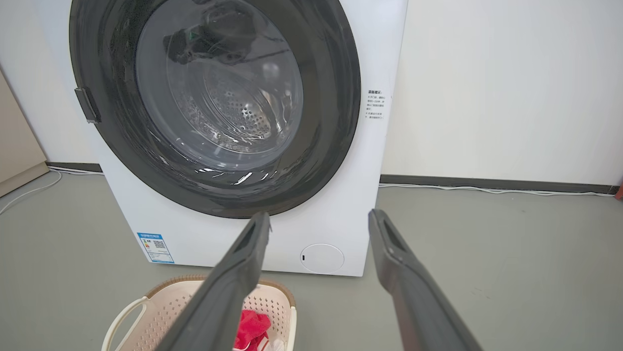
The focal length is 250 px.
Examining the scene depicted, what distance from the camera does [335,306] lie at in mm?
605

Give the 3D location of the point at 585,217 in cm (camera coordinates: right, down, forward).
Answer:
(95.9, 14.5, 81.9)

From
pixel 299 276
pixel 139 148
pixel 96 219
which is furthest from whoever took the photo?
pixel 96 219

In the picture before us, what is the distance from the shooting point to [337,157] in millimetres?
462

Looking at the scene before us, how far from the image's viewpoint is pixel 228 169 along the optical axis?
1.708 feet

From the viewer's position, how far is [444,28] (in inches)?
28.23

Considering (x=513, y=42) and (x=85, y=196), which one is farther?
(x=85, y=196)

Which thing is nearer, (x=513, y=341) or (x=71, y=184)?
(x=513, y=341)

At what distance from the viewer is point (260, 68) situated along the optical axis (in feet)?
1.464

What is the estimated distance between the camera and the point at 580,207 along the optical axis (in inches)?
33.98

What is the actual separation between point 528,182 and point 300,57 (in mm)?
1082

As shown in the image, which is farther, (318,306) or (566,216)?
(566,216)

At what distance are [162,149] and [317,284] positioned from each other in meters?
0.492

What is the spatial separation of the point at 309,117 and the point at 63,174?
1.424 meters

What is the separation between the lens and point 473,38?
725mm

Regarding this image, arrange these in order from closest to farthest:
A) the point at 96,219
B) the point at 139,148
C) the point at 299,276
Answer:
the point at 139,148 → the point at 299,276 → the point at 96,219

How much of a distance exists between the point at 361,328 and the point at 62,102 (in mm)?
1429

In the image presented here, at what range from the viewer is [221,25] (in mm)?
413

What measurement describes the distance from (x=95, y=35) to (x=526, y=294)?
1.061 meters

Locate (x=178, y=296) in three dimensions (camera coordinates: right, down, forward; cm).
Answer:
(-27.9, 25.3, 51.8)

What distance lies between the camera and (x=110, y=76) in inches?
16.90

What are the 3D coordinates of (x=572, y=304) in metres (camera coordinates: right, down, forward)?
(0.645, 0.317, 0.573)

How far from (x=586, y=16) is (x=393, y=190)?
78.2 centimetres
